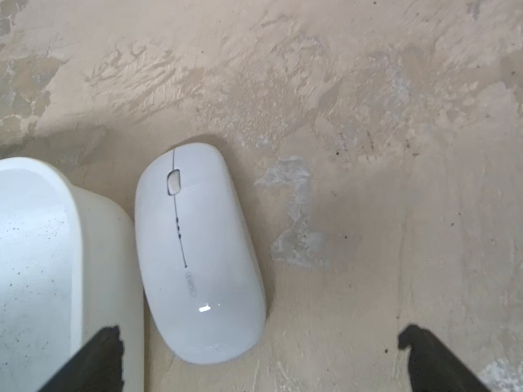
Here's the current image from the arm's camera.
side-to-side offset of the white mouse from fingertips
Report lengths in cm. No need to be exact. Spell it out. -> left: three centimetres
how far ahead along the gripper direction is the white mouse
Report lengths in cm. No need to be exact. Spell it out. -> eight centimetres
